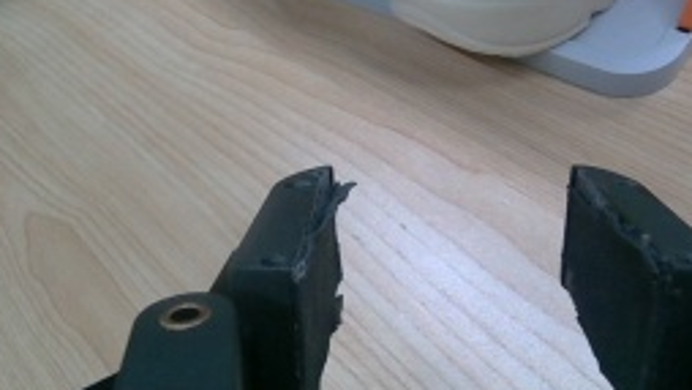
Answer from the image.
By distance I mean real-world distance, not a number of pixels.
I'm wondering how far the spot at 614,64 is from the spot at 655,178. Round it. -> 5 centimeters.
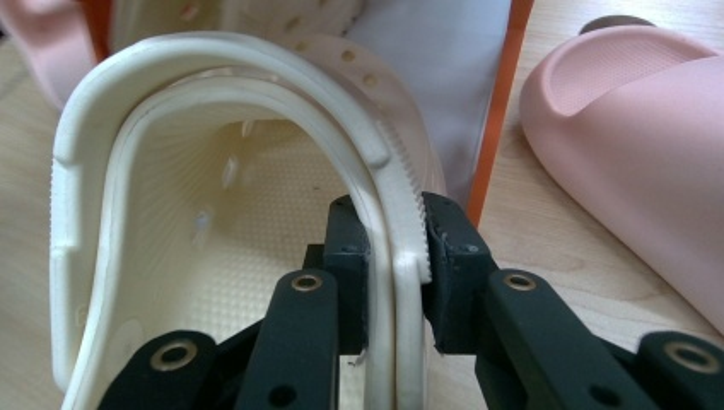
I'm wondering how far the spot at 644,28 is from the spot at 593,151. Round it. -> 9 centimeters.
